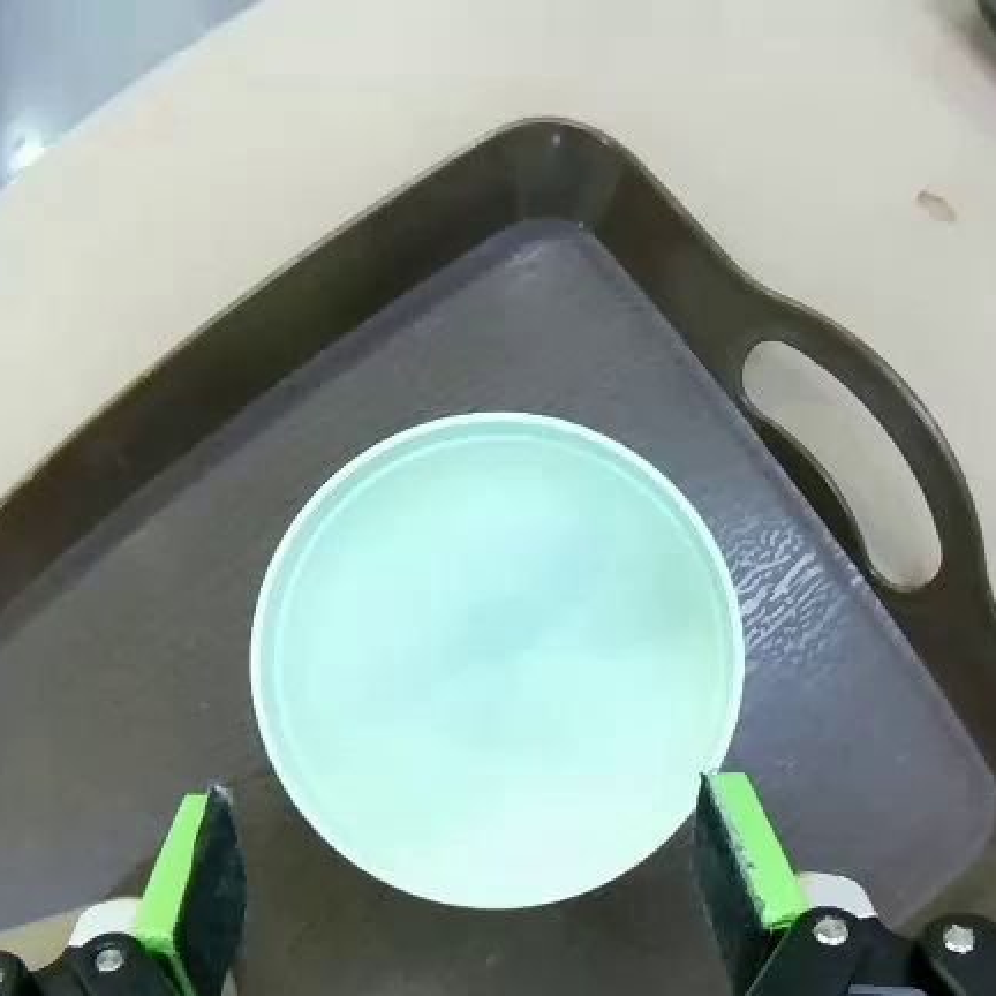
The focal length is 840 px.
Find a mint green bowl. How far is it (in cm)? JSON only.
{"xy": [499, 658], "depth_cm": 19.6}
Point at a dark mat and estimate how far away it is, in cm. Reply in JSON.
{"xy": [84, 669], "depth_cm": 25.0}
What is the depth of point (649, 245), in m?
0.242
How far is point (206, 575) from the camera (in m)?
0.251
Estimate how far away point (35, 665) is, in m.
0.252
